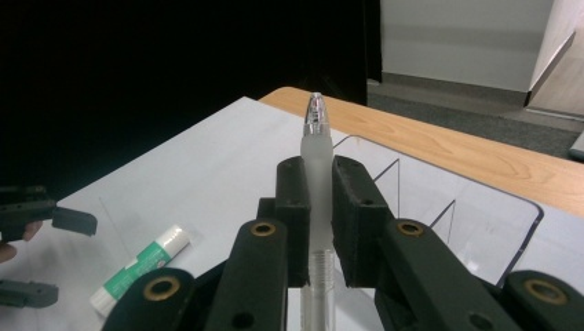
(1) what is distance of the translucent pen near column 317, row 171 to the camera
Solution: 0.095 m
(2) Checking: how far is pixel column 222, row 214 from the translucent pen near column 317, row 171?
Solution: 0.268 m
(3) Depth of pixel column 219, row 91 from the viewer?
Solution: 1.105 m
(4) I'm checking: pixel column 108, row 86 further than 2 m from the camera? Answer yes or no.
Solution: no
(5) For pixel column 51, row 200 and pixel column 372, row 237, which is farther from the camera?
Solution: pixel column 51, row 200
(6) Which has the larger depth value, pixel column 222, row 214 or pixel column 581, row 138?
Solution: pixel column 581, row 138
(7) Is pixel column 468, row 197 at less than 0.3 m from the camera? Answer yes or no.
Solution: yes
